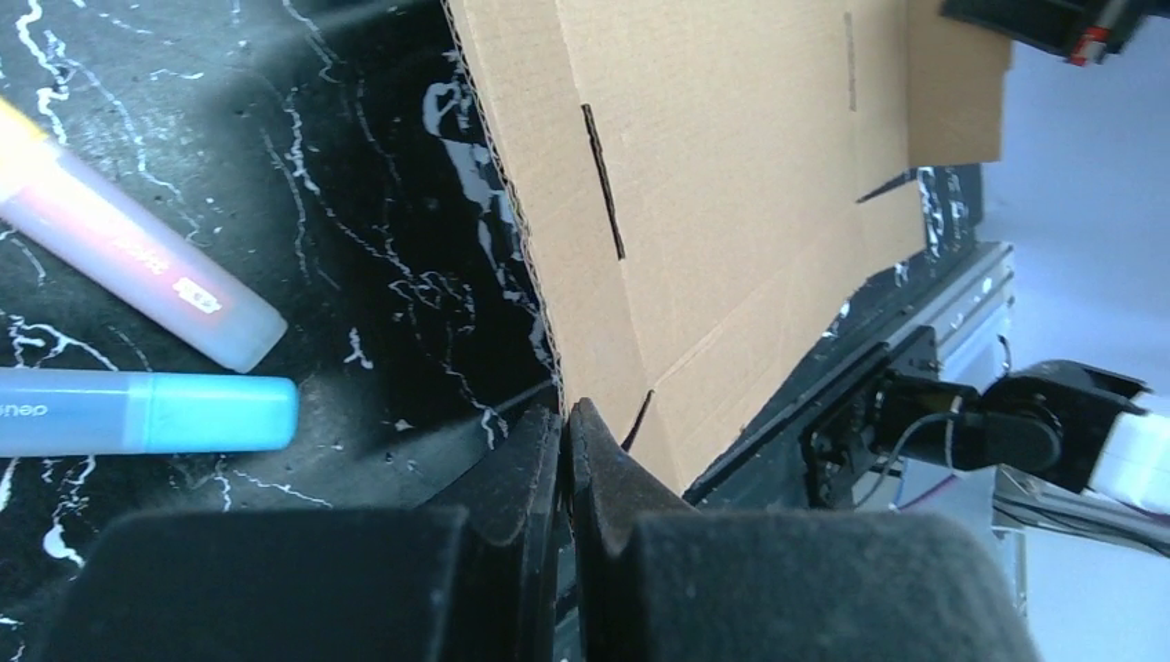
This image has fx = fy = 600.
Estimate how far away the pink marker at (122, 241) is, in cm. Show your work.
Real size ~ 2.3 cm
Opposite edges: (94, 278), (146, 211)
Size in the image = sqrt((146 - 94)**2 + (278 - 211)**2) = 85 px
Distance from the camera = focal length * real size / size in the image = 600 * 2.3 / 85 = 16.2 cm
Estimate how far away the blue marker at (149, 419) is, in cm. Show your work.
Real size ~ 2.3 cm
Opposite edges: (149, 373), (149, 453)
Size in the image = 453 - 373 = 80 px
Distance from the camera = focal length * real size / size in the image = 600 * 2.3 / 80 = 17.2 cm
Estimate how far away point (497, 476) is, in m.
0.091
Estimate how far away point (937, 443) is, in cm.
41.9
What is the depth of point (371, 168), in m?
0.216
